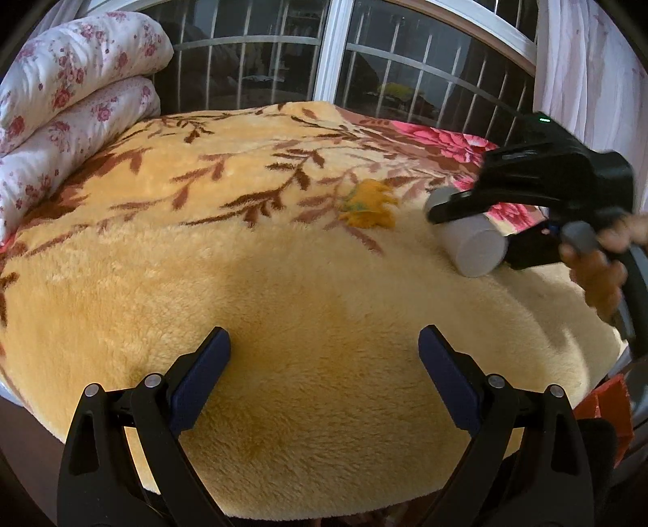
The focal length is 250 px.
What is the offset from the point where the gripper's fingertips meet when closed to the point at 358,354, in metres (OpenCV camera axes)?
(0.016, 0.009, -0.017)

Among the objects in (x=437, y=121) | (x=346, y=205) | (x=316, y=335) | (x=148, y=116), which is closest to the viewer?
(x=316, y=335)

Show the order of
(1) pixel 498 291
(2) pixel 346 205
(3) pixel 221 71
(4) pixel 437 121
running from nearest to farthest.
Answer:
(1) pixel 498 291 < (2) pixel 346 205 < (3) pixel 221 71 < (4) pixel 437 121

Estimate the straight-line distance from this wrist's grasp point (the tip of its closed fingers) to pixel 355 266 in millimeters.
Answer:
52

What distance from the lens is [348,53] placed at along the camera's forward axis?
0.541 meters

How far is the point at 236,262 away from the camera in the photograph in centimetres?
14.9

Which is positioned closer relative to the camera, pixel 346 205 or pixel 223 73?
pixel 346 205

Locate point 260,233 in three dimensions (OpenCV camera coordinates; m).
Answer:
(-0.048, -0.022, 0.180)

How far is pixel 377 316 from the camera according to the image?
13.3 centimetres

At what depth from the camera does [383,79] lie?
1.968ft

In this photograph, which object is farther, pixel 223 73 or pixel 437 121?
pixel 437 121

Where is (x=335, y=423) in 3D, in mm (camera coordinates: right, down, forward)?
(4, 67, 90)

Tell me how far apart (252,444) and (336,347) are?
0.061m

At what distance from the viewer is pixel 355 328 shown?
126mm

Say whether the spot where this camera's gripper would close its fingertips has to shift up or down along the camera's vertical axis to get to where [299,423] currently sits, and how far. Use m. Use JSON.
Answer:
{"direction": "down", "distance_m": 0.032}

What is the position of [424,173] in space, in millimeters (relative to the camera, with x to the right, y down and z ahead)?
(164, -150, 374)

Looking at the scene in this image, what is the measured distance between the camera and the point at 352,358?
4.41 inches

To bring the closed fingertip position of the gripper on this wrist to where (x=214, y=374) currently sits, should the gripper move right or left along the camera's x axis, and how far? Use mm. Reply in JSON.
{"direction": "left", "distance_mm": 45}

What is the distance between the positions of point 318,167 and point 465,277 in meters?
0.220

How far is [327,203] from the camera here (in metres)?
0.253

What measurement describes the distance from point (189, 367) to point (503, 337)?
0.173 metres

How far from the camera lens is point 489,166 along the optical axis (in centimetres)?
12.5

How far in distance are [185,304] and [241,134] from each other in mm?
357

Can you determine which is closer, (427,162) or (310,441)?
(310,441)

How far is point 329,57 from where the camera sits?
45.8cm

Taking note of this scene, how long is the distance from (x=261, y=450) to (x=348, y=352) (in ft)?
0.203

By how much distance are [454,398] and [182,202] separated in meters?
0.258
